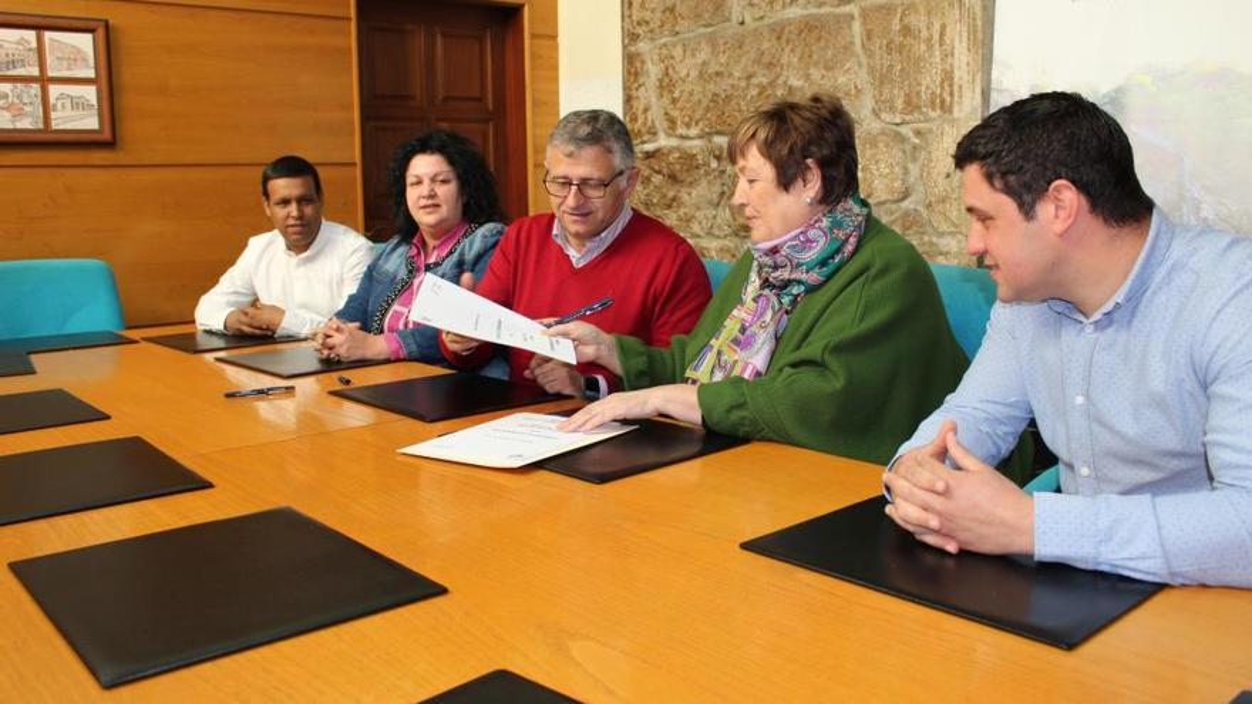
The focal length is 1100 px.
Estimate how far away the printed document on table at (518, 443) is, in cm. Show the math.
Opposite edges: (400, 452), (637, 427)
Actual size ~ 35.6 cm
Size in the image = sqrt((637 - 400)**2 + (452 - 427)**2) = 238 px
Depth = focal length * actual size / size in the image = 1100 * 35.6 / 238 = 164.5 cm
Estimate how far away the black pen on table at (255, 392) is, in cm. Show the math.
Opposite edges: (224, 395), (295, 388)
Actual size ~ 13.8 cm
Size in the image = sqrt((295 - 224)**2 + (395 - 388)**2) = 71 px
Depth = focal length * actual size / size in the image = 1100 * 13.8 / 71 = 213.8 cm
